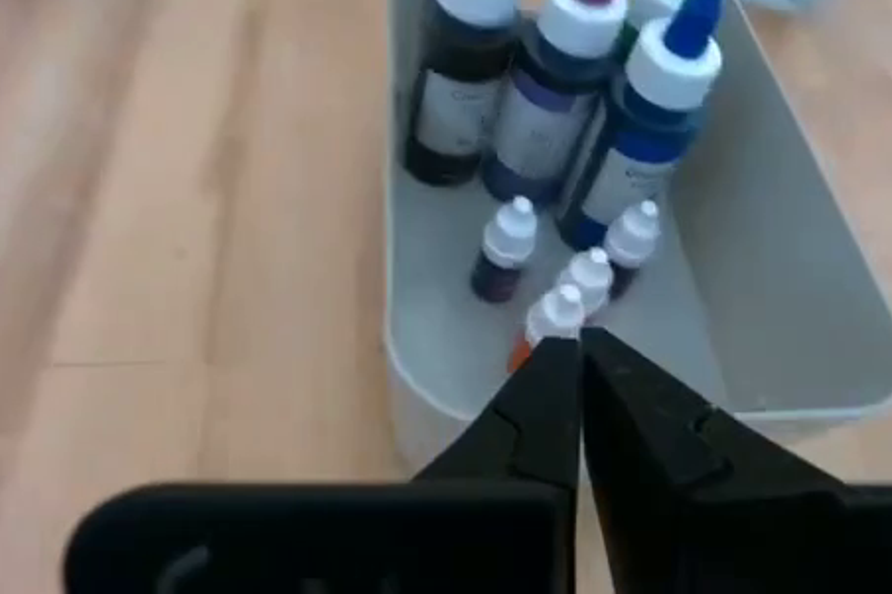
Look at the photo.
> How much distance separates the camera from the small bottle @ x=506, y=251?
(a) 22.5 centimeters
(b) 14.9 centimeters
(a) 22.5 centimeters
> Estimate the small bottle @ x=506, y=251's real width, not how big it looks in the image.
1.7 centimeters
